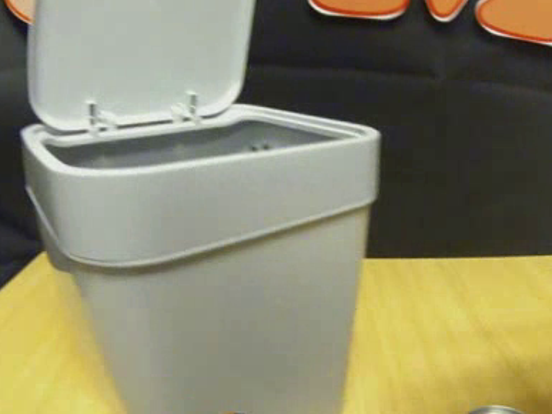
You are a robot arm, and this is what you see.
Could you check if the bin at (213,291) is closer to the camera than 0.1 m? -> No.
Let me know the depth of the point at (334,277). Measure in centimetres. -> ~30.8 cm.
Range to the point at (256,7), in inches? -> ~20.0 in.
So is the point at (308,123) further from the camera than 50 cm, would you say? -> No.
